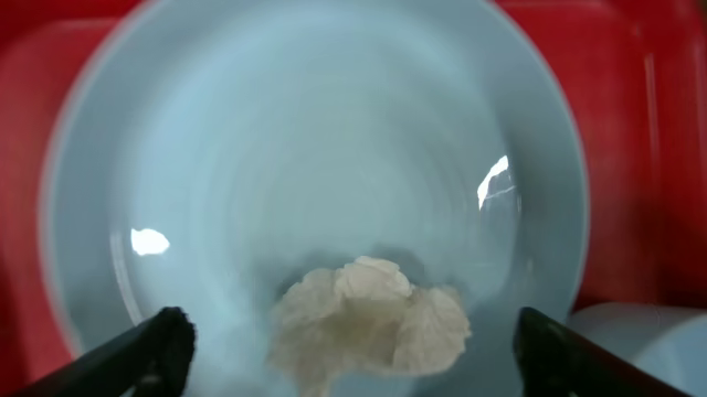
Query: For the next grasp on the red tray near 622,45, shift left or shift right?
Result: right
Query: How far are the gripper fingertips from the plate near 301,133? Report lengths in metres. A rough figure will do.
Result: 0.07 m
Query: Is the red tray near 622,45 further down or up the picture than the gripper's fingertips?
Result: up
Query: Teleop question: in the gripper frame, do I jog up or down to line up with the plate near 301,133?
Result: up
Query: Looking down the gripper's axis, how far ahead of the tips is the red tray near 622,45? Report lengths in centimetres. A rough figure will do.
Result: 11 cm
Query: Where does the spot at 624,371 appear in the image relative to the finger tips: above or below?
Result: below
